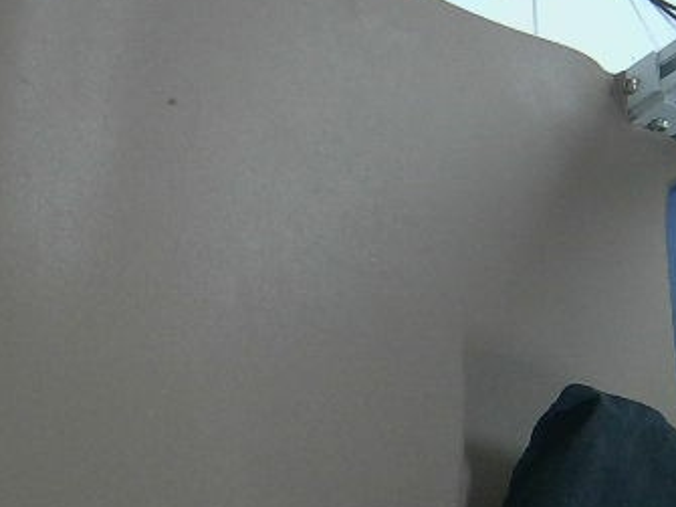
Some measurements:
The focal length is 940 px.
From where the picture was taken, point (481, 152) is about 46 cm away.
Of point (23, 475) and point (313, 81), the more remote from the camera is point (313, 81).
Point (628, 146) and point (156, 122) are 27 cm apart.
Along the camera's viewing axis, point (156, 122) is 37 cm out.
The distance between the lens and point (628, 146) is 52 cm.
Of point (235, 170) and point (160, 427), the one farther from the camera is point (235, 170).
